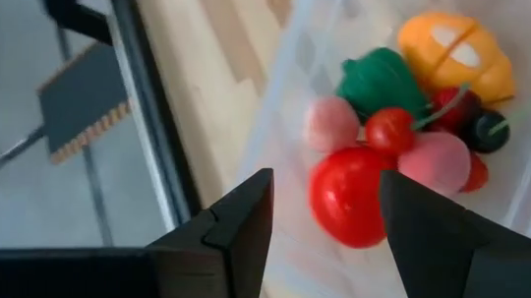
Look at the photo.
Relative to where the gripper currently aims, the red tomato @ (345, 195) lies 0.5 in right and 1.2 in down.
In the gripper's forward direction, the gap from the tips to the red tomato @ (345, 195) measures 1.8 in.
